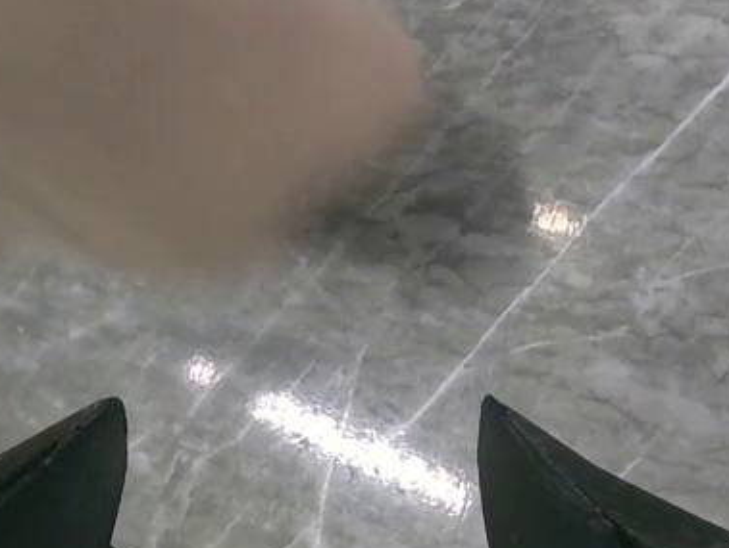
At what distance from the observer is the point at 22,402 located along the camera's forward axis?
411 millimetres

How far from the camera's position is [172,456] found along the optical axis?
0.370 meters

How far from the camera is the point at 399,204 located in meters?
0.341

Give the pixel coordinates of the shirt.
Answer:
[60, 52]

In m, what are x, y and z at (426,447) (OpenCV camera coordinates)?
(0.026, 0.074, 0.322)

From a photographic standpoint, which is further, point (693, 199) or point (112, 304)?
point (112, 304)

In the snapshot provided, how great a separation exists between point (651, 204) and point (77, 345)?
29.2 cm

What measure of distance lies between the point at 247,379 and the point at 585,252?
16.4 cm

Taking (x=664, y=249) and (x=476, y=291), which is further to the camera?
(x=476, y=291)

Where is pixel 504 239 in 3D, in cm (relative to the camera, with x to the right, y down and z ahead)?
(5.8, -1.4, 32.1)

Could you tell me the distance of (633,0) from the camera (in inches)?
12.38

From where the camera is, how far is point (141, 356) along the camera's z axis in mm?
384

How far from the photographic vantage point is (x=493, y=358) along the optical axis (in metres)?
0.317

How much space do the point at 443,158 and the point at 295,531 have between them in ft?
0.594

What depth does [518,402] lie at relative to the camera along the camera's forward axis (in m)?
0.311

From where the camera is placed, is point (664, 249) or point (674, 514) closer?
point (674, 514)

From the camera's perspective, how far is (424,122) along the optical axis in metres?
0.341

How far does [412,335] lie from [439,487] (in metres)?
0.066
